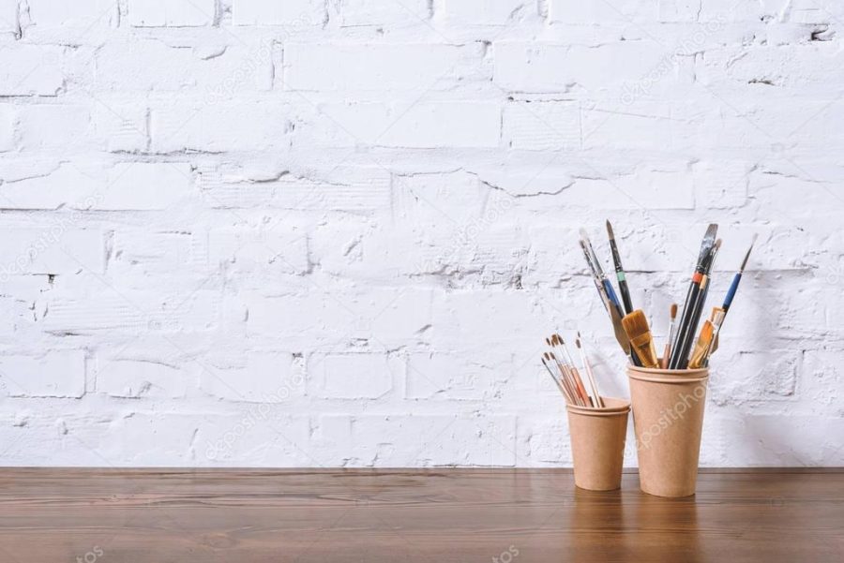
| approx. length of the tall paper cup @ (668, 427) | 130 mm |
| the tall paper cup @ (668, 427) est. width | 70 mm |
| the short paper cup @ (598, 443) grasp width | 55 mm |
